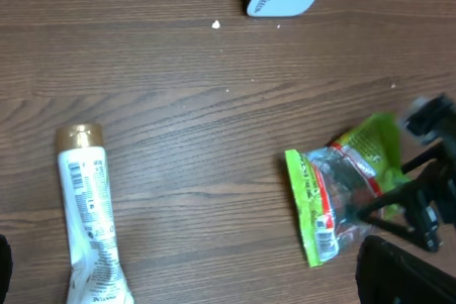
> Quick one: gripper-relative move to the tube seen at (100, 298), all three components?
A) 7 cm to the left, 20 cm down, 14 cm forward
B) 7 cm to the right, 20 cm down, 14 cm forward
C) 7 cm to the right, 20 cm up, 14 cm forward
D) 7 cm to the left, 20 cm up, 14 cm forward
A
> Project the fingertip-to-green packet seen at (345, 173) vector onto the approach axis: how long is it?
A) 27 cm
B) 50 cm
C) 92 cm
A
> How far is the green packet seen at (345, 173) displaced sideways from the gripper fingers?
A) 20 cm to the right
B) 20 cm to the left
A
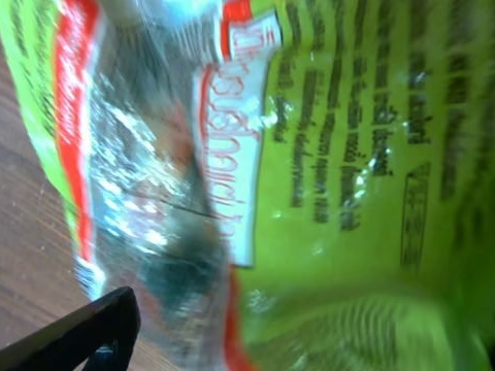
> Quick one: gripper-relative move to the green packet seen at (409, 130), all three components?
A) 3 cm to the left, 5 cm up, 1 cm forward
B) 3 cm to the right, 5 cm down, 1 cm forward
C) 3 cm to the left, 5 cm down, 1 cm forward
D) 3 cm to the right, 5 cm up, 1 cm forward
D
